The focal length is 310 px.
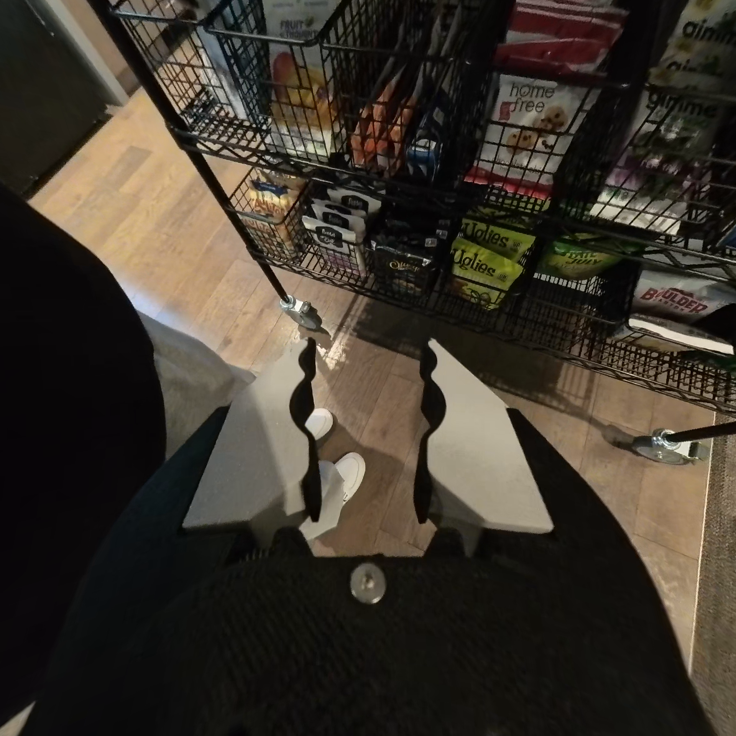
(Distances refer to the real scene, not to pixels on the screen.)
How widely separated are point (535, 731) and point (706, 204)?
554 mm

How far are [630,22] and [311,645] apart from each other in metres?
0.608

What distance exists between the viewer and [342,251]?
662 mm

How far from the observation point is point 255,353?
120.0 centimetres

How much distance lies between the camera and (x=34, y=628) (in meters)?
0.176

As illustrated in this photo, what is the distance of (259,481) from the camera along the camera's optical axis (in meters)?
0.070

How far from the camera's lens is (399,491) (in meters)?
0.985

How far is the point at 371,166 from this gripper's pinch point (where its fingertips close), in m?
0.410

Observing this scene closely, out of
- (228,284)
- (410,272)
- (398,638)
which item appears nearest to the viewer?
(398,638)

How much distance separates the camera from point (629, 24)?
1.136 ft

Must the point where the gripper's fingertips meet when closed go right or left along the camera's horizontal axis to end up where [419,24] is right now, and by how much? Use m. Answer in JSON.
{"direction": "right", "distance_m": 0.082}

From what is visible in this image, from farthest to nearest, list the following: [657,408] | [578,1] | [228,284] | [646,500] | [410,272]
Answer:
[228,284] → [657,408] → [646,500] → [410,272] → [578,1]

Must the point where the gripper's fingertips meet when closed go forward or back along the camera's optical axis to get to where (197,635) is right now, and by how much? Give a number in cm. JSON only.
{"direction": "back", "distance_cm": 10.9}

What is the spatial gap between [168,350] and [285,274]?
1073 millimetres

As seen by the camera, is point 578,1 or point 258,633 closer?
point 258,633

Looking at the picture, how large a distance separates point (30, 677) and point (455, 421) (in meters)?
0.301

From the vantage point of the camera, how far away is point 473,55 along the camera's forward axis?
0.344m

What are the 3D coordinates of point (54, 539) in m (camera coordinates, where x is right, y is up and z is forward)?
(-0.185, -0.101, 0.182)

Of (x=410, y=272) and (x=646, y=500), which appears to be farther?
(x=646, y=500)

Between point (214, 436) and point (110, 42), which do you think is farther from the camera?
point (110, 42)

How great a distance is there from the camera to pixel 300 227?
2.399 feet

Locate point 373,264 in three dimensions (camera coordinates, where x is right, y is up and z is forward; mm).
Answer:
(12, 244, 728)

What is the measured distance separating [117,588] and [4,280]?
0.232 metres

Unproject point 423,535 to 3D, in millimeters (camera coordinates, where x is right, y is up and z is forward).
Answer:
(168, -508, 936)

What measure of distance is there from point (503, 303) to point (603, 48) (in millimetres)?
405

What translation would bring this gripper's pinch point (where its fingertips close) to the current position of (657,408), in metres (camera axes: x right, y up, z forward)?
(0.937, -0.144, 0.847)

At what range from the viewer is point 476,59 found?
34.7cm
